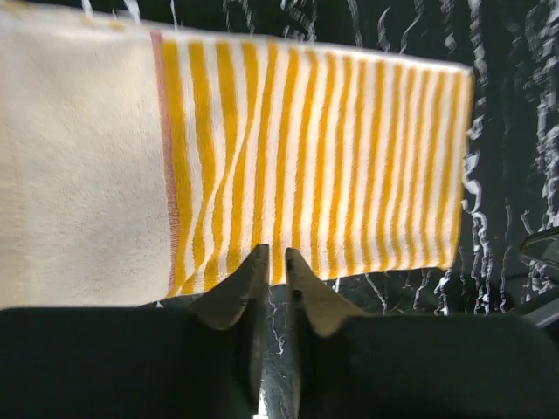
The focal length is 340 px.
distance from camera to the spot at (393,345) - 3cm
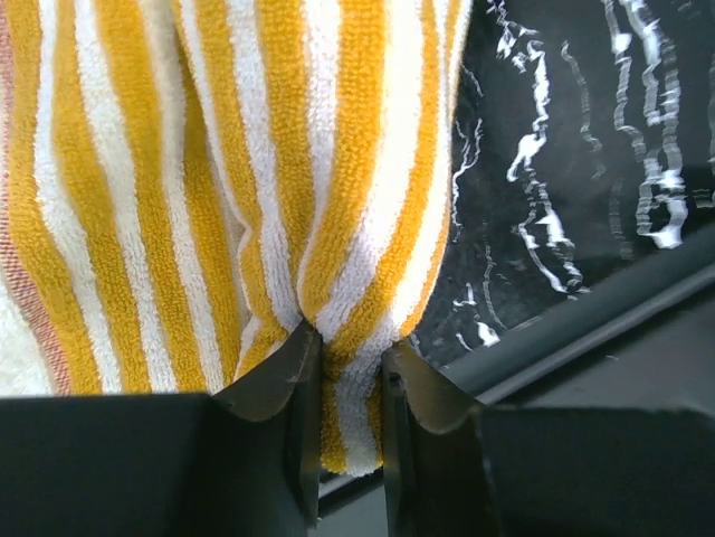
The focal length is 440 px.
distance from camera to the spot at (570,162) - 19cm
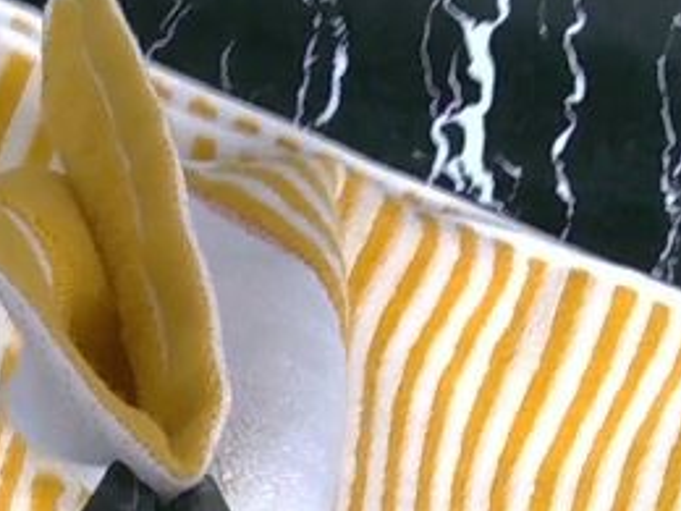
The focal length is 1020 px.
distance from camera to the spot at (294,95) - 35cm
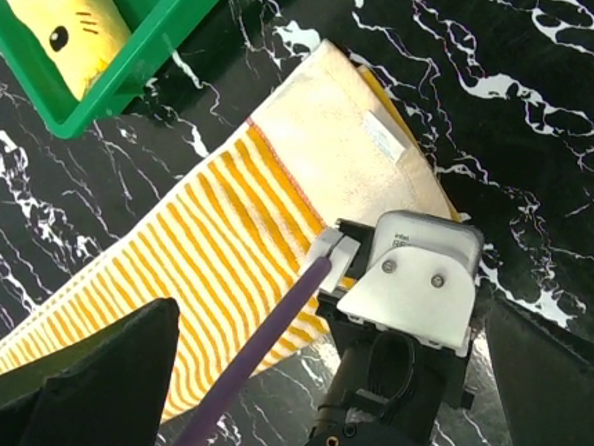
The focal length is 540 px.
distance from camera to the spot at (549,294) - 35cm
